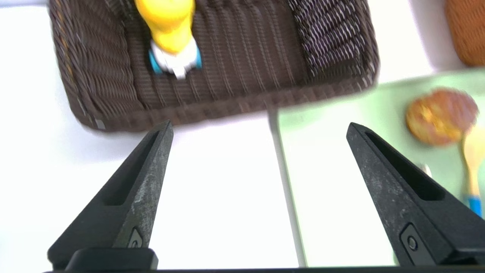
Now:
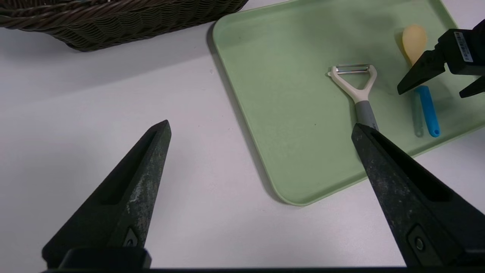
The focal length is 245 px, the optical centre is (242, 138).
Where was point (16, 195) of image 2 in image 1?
hidden
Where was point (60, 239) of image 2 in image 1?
on the gripper
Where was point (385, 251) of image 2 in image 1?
out of view
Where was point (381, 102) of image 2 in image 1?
hidden
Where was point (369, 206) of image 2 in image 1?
out of view
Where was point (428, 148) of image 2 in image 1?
hidden
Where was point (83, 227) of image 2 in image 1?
on the gripper
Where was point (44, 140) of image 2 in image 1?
hidden
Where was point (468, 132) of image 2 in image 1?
out of view
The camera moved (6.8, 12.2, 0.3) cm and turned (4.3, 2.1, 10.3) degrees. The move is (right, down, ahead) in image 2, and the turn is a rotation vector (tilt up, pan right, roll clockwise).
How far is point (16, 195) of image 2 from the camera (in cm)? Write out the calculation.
In image 1: hidden, so can't triangulate
Depth by eye ≈ 25.9 cm
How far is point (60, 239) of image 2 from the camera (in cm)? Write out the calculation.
In image 1: it moves with the camera, so can't triangulate
Depth by eye ≈ 6.3 cm
